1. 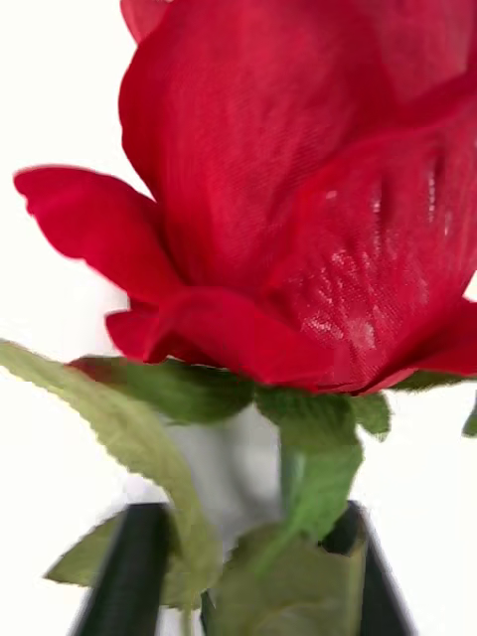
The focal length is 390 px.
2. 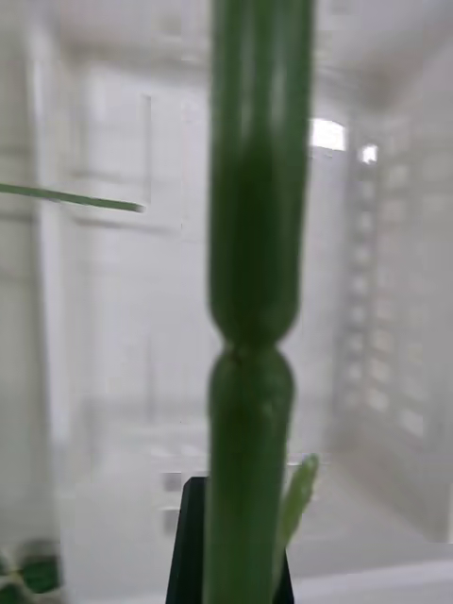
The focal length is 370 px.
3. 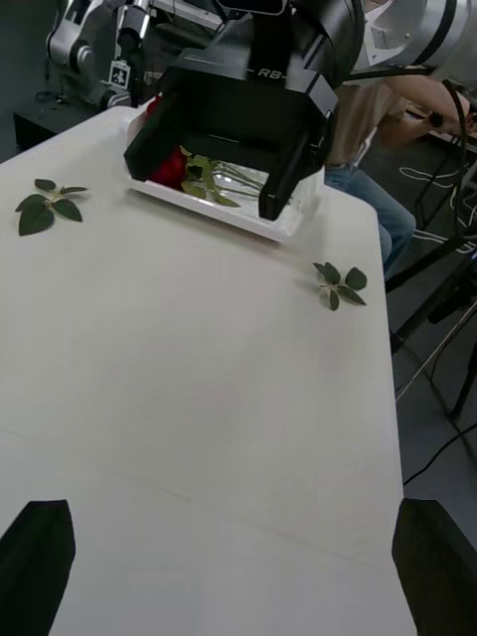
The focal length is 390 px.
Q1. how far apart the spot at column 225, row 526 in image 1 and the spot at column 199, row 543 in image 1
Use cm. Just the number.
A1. 0.7

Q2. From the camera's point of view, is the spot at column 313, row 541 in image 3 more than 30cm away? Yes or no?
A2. Yes

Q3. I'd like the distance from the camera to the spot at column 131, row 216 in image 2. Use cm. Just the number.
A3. 27.7

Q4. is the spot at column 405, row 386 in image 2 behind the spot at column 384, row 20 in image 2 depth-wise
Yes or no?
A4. Yes

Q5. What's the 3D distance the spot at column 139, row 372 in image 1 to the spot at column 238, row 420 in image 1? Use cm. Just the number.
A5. 2.6

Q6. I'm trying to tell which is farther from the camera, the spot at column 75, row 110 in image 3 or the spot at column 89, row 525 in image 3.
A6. spot at column 75, row 110 in image 3

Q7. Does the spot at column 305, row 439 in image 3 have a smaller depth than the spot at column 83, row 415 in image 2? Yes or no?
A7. No

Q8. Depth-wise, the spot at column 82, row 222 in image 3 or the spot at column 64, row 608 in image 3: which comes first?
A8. spot at column 64, row 608 in image 3

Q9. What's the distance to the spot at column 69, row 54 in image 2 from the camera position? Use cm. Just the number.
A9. 25.9

